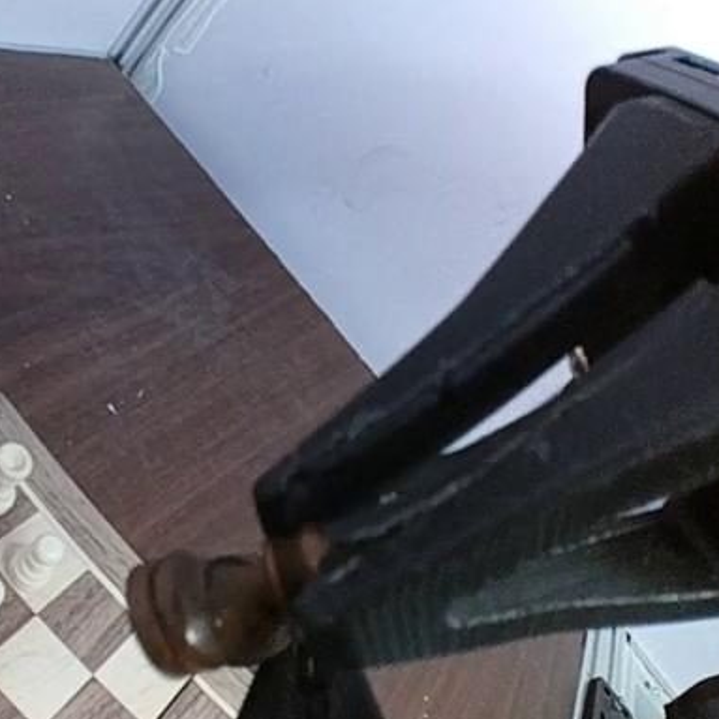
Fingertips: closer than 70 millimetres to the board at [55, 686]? no
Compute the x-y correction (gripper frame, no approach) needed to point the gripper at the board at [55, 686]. left 87 millimetres, down 100 millimetres
